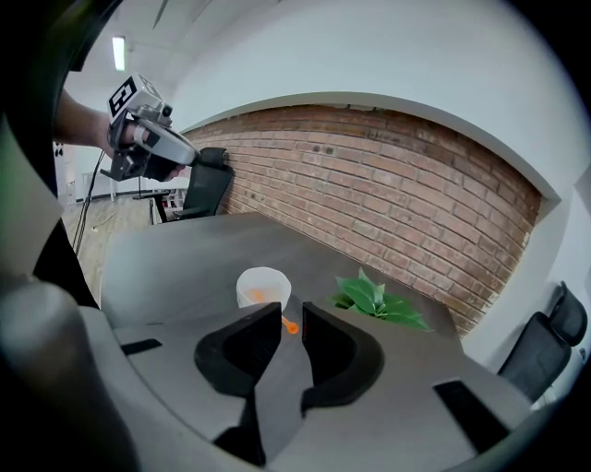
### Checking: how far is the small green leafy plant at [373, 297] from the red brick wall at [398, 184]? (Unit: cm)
approximately 49.5 cm

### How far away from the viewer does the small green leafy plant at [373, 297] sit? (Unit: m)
approximately 0.211 m

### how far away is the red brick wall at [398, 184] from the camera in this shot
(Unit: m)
approximately 0.475 m

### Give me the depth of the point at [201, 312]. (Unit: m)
approximately 0.235 m

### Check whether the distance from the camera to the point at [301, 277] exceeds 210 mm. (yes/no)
yes

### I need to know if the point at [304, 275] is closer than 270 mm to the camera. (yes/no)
no

